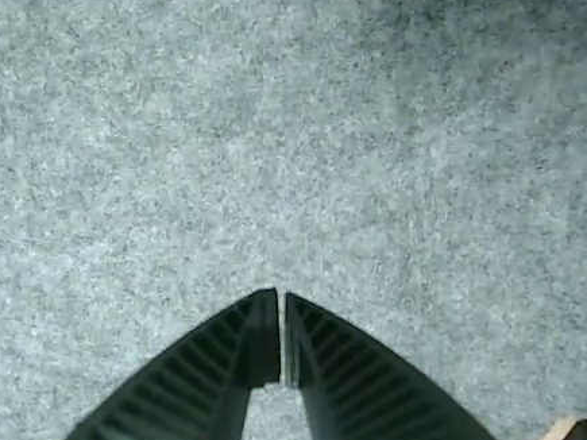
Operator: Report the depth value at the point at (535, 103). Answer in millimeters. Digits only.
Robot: 193
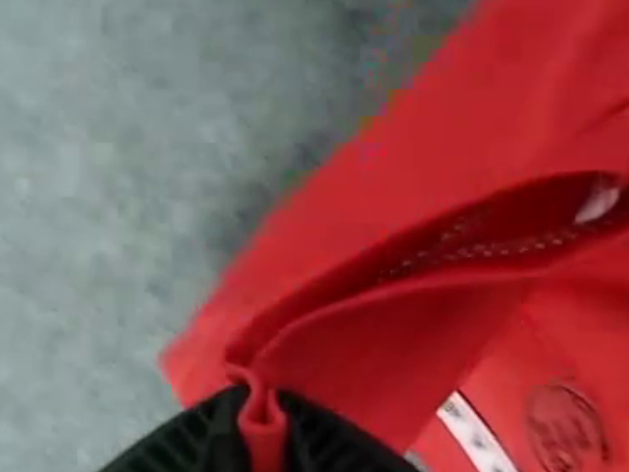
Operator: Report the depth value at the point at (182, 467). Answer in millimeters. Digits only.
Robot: 105
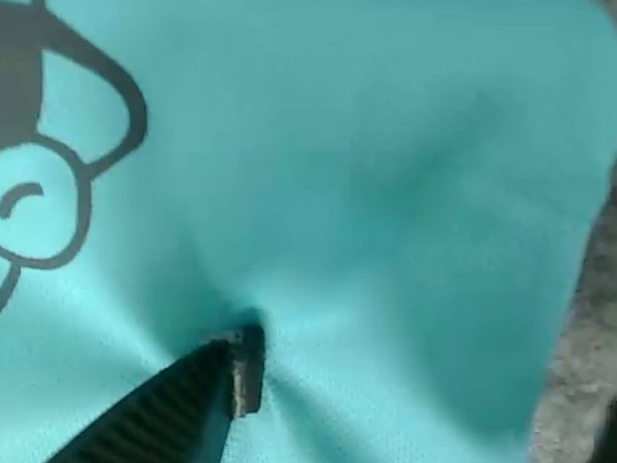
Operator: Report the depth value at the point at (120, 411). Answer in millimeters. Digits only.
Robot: 95
